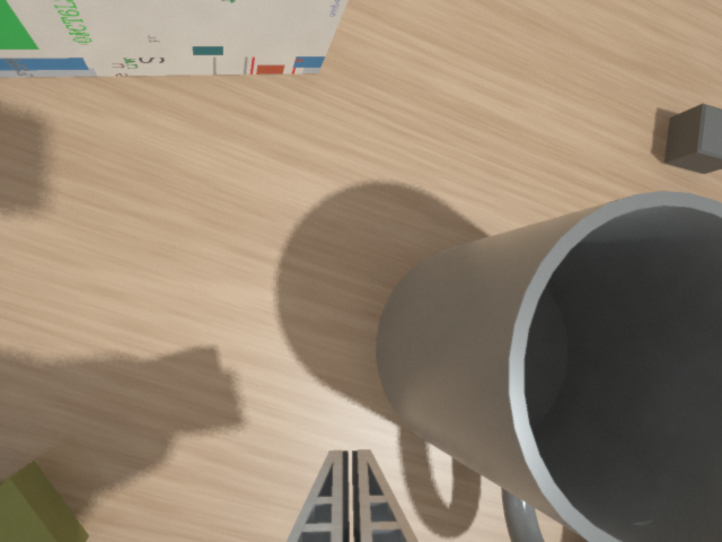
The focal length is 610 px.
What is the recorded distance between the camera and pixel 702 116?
0.739ft

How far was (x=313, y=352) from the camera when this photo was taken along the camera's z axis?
20.5cm

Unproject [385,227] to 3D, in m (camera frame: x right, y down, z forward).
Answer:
(0.009, -0.015, 0.214)

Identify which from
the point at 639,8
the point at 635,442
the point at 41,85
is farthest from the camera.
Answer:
the point at 639,8

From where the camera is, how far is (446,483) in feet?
0.696

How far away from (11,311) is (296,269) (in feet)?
0.288

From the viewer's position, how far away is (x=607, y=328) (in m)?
0.198

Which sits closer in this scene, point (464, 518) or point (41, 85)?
point (41, 85)

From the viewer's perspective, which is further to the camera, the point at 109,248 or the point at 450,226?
the point at 450,226

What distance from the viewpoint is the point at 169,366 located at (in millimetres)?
194

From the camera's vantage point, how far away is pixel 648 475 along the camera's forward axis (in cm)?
15.6

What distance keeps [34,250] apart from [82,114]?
45mm

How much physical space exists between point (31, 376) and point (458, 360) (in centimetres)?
13.2

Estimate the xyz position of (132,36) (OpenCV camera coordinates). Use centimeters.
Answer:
(-6.4, -6.6, 17.0)

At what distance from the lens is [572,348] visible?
21.9 cm

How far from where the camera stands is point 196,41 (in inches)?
6.97

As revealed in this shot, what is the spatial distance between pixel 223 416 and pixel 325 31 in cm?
12.4

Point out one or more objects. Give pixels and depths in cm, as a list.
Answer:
- mug (583, 367): 21.1 cm
- block (35, 510): 16.4 cm
